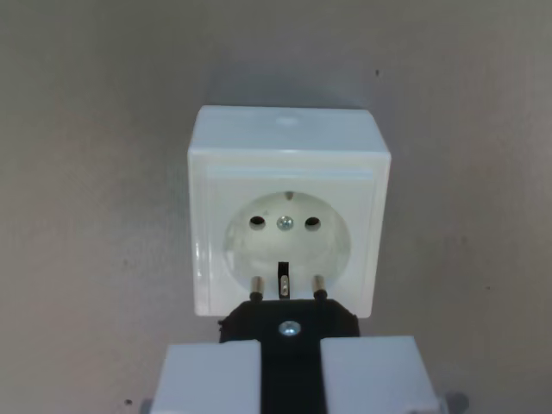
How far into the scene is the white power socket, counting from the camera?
Approximately 14.9 cm
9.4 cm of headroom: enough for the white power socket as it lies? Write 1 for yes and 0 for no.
1
